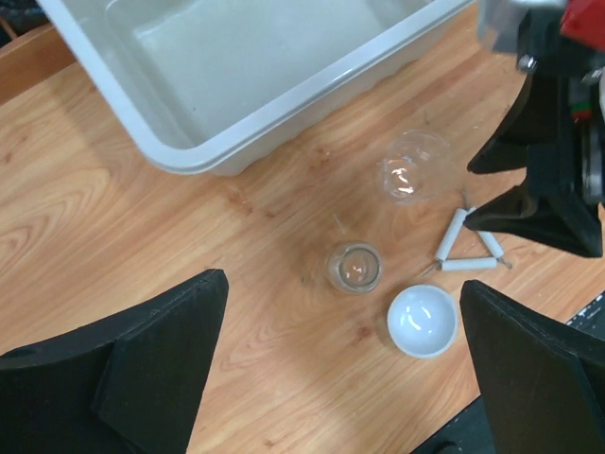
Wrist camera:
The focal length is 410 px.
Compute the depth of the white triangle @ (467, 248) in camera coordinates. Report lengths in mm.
Around 384 millimeters.
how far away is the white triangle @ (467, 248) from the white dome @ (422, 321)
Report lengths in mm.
Around 86 millimeters.
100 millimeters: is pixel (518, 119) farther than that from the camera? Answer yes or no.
Yes.
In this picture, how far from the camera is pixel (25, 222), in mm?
Around 390 millimeters.
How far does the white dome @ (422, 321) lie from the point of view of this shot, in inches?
Around 14.3 inches.
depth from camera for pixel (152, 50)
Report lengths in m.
Around 0.403 meters.
